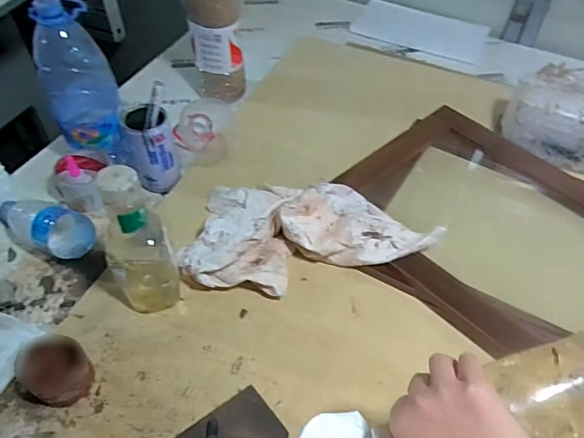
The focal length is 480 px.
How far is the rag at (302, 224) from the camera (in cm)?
65.9
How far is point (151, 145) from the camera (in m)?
0.68
